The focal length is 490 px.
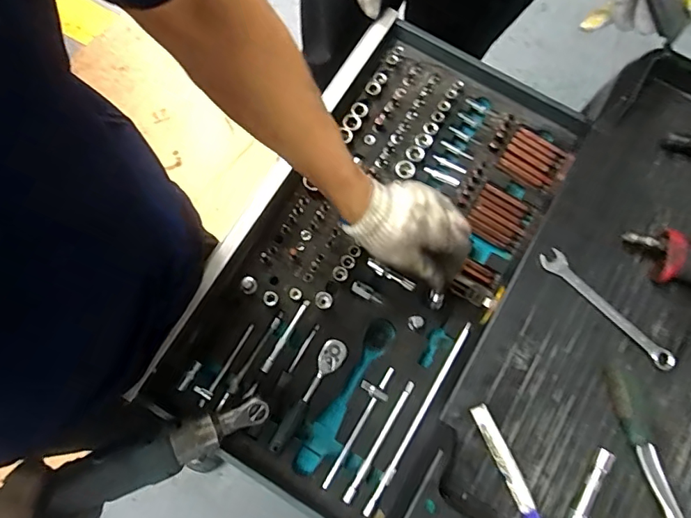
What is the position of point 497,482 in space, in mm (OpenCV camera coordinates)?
(145, 214, 478)

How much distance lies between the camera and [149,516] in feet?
4.40

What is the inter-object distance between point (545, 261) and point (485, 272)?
0.10 meters

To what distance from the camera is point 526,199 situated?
66.9cm

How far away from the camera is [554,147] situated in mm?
677

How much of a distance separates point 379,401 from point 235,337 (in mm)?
188

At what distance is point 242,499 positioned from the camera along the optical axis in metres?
1.36

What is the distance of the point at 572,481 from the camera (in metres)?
0.48

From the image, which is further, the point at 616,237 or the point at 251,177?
the point at 251,177

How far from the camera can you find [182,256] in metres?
0.48

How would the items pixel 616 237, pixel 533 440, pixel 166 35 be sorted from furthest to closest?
pixel 616 237, pixel 533 440, pixel 166 35

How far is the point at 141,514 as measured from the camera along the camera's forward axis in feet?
4.38

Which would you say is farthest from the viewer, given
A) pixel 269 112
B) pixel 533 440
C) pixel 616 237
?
pixel 616 237

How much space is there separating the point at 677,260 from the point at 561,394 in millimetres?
183

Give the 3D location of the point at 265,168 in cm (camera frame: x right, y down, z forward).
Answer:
(-27.5, -30.9, 167.4)

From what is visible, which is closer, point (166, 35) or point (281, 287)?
point (166, 35)

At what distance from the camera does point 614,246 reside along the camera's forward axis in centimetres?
54.9

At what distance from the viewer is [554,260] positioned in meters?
0.54

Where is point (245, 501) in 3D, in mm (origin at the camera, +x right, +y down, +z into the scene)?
(-280, 676, 1360)

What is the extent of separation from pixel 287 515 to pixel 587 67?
5.508 ft

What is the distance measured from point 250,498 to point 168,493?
22.9cm

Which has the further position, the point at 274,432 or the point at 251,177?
the point at 251,177

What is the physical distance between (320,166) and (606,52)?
1.58m
